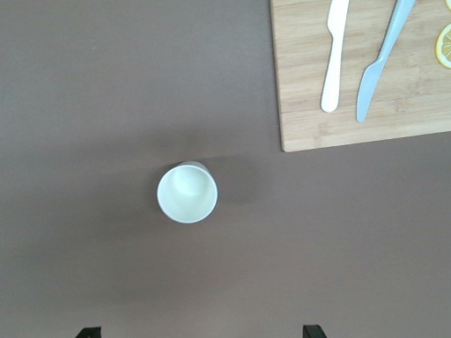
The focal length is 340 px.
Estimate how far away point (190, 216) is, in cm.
45.7
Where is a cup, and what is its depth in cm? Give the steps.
Pixel: (186, 193)
Endpoints: (161, 208), (213, 179)
Size in the image = √((213 − 161)² + (208 − 179)²) = 60 px
Actual size ≈ 8.3 cm
Depth = focal length × actual size ÷ size in the image = 340 × 8.3 ÷ 60 = 47.0 cm
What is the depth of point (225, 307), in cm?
57.9
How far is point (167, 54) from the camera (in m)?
0.453
